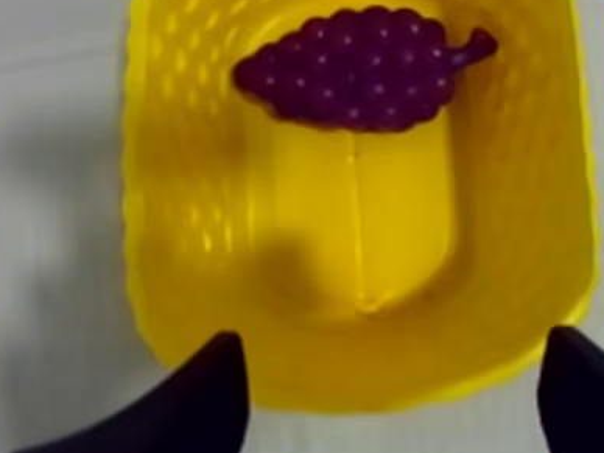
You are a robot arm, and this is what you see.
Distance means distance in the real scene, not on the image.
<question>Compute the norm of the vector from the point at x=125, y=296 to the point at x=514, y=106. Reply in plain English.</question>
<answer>The point at x=125, y=296 and the point at x=514, y=106 sit about 25.4 centimeters from each other.</answer>
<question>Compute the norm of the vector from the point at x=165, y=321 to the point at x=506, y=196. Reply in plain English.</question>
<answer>The point at x=165, y=321 and the point at x=506, y=196 sit about 17.8 centimeters from each other.</answer>
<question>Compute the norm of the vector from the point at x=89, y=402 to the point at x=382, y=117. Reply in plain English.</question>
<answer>The point at x=89, y=402 and the point at x=382, y=117 sit about 25.8 centimeters from each other.</answer>
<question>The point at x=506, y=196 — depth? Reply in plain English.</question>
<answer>The point at x=506, y=196 is at a depth of 29.7 centimeters.</answer>
